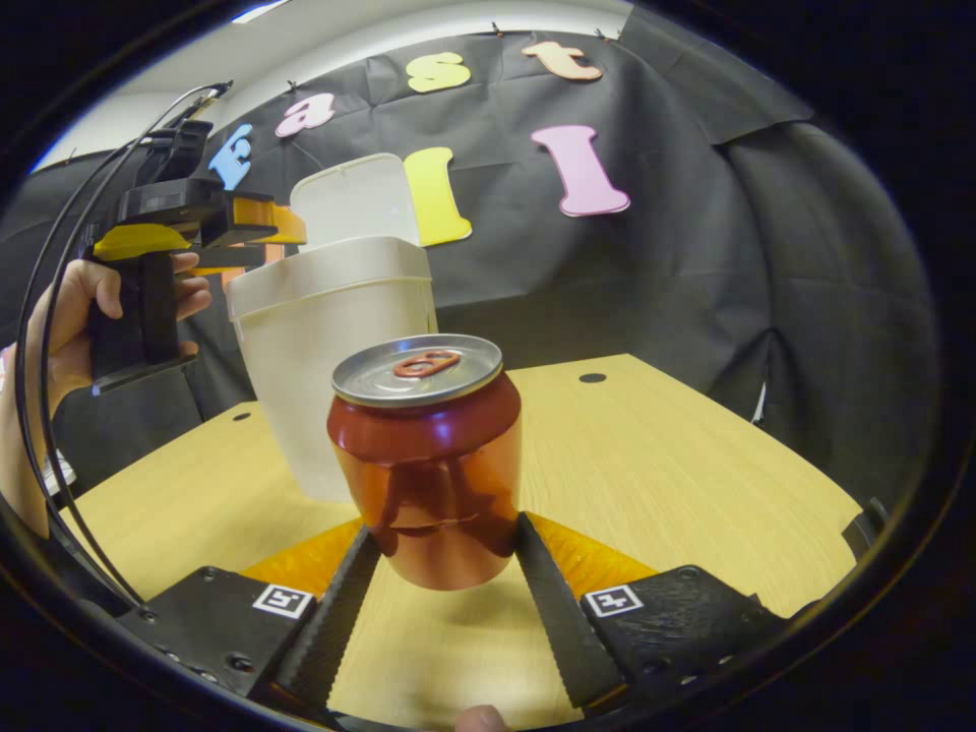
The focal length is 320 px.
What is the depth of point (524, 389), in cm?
59.7
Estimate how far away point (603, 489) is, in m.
0.273
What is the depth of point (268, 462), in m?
0.455
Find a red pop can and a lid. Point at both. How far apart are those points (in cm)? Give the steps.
Red pop can: pixel (422, 425), depth ≈ 8.3 cm
Lid: pixel (422, 369), depth ≈ 9.8 cm
Offset across the image ≈ 1.7 cm
Depth offset = 9.8 - 8.3 = 1.5 cm
Distance = sqrt(offset across the image^2 + depth offset^2) = sqrt(1.7^2 + 1.5^2) = 2.3 cm
